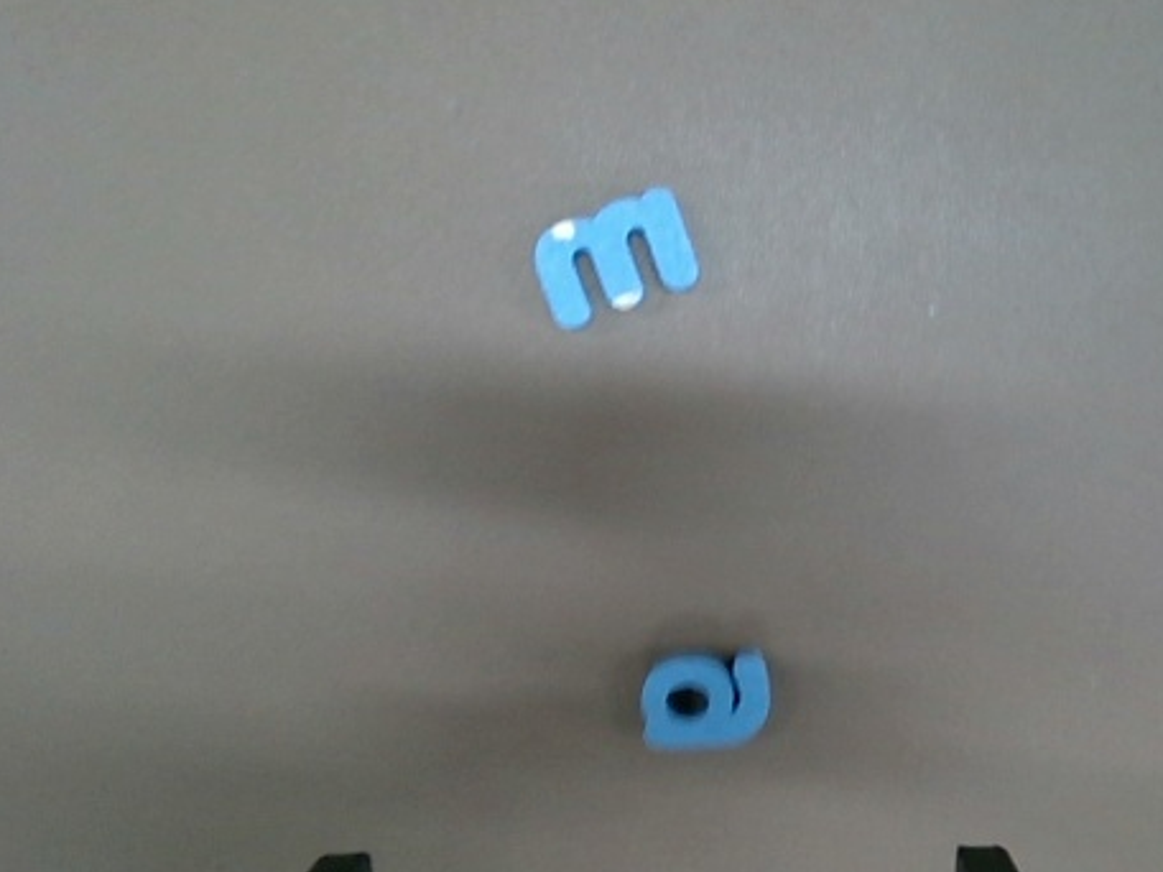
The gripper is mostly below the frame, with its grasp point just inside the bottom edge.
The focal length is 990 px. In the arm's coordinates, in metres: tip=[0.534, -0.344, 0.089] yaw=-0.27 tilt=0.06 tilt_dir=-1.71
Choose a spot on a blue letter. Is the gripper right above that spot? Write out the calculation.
Blue letter: pixel (603, 235)
Spot straight below the gripper: (681, 684)
Error right in the image ≈ -0.017 m
Error up in the image ≈ 0.110 m
Image right, in the arm's axes = (cos(yaw), sin(yaw)) = (cos(-0.27), sin(-0.27)) = (0.964, -0.267)
Image up, in the arm's axes = (-sin(yaw), cos(yaw)) = (0.267, 0.964)
Move = error right × image right + error up × image up = -0.017 × (0.964, -0.267) + 0.110 × (0.267, 0.964) = (0.013, 0.111) m
Target = tip + move = (0.534, -0.344) + (0.013, 0.111) = (0.547, -0.233) m
Distance to move = √(0.013² + 0.111²) = 0.112 m
Lined up (within 0.02 m)? 0.112 ≥ 0.02, so no
